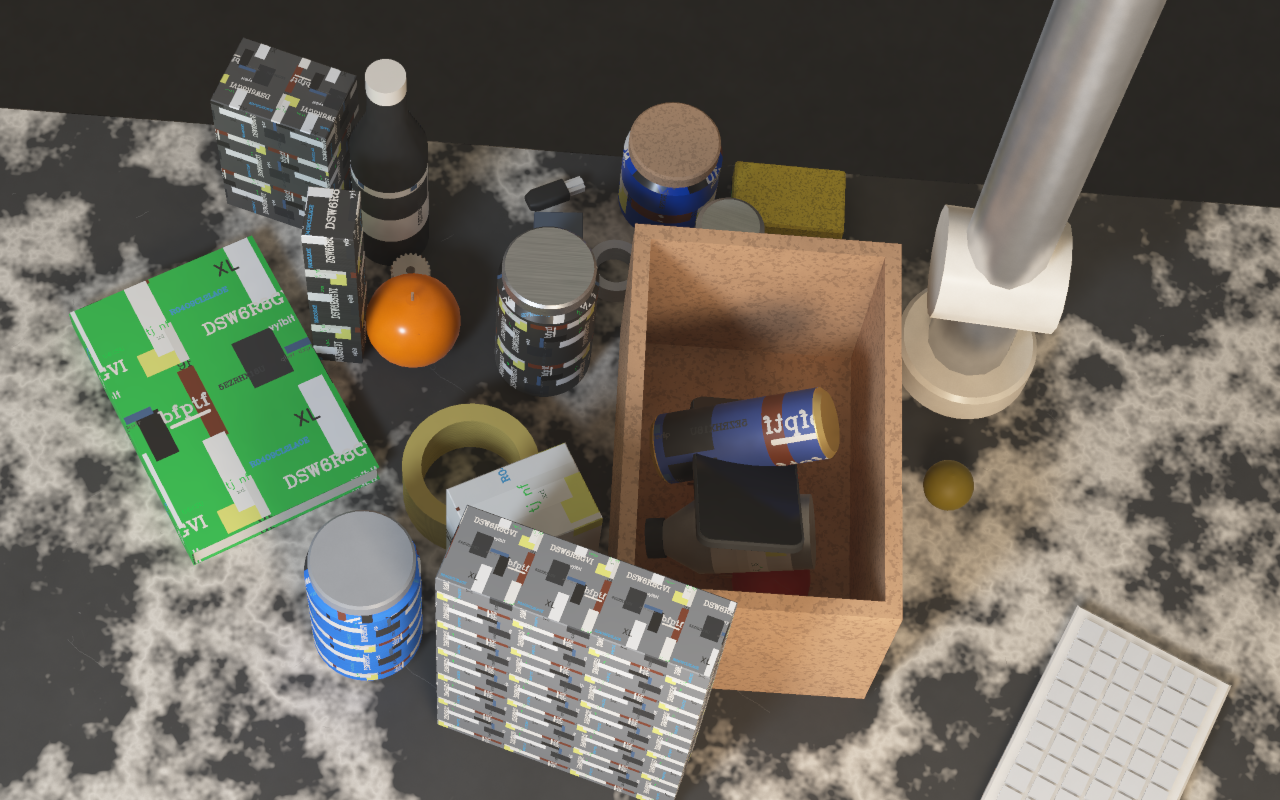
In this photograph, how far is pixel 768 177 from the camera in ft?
6.388

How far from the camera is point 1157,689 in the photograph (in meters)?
1.787

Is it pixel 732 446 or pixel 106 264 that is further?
pixel 106 264

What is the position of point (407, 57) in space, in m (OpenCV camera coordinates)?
(-0.283, -0.417, 2.871)

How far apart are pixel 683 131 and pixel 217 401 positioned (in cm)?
42.5

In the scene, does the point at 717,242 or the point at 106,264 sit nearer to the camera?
the point at 717,242

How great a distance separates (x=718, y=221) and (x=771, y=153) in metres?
1.062

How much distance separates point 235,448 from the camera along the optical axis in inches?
71.37

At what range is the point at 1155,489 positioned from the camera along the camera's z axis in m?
1.880

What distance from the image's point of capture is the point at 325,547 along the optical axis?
165.0 centimetres

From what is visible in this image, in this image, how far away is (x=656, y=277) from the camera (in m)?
1.803

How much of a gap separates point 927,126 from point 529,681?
4.767 feet

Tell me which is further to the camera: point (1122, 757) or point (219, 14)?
point (219, 14)

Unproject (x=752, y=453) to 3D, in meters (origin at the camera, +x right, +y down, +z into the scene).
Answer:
(0.082, 0.039, 1.725)

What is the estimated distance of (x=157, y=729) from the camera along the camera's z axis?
1.735m

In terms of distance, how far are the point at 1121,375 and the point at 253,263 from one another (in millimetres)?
709

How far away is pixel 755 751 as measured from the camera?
176.1 cm
